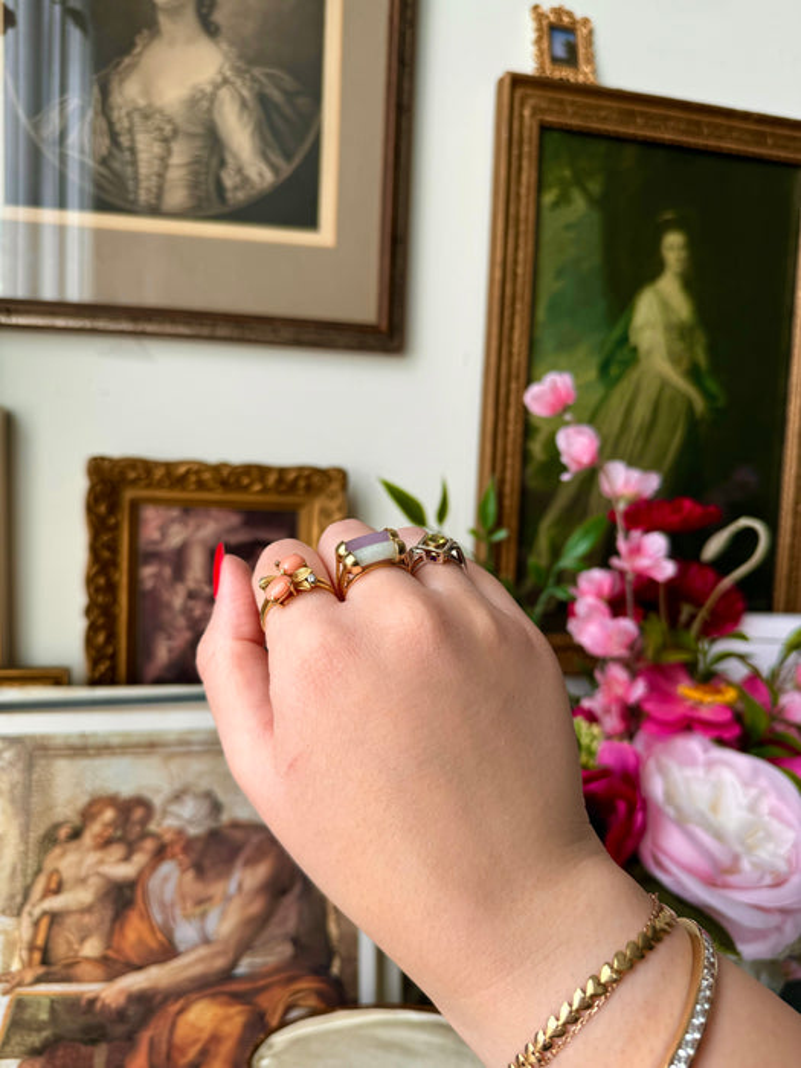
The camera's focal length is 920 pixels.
depth from camera for the gold ring at column 366, row 556
(in inches) Round it.
~8 inches

